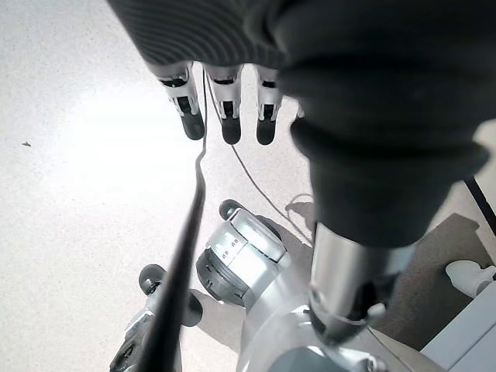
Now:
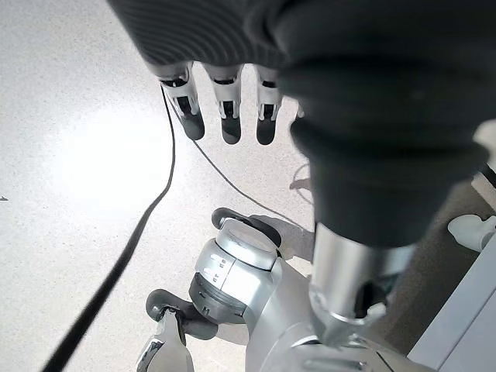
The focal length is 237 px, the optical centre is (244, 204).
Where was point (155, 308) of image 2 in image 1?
[148, 280]
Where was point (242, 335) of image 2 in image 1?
[223, 330]
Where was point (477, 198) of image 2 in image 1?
[478, 246]
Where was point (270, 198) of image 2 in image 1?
[279, 202]
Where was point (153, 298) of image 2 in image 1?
[147, 271]
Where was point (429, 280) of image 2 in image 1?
[418, 317]
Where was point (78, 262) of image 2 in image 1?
[83, 221]
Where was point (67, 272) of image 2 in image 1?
[70, 228]
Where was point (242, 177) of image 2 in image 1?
[257, 175]
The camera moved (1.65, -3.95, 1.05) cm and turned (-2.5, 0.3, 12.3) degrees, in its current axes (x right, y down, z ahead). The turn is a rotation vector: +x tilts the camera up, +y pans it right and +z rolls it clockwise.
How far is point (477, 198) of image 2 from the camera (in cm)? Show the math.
Match in image 1: (478, 246)
Lens distortion: too large to triangulate
Depth by eye ≈ 71.1 cm
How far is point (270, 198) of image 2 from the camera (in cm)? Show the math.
Match in image 1: (279, 202)
Lens distortion: small
Without the rotation = (279, 202) rotated by (2.5, -0.3, -12.3) degrees = (275, 184)
Parallax in y = 184 - 198 = -14 px
Pixels from centre = 184 - 204 = -20 px
Depth = (focal length · move down - pixels from centre · move ahead) / parallax = (237 · (-3.95) - (-20) · 1.05) / (-14) = (-936.15 - (-21)) / (-14) = -915.15 / (-14) = 65.4 cm
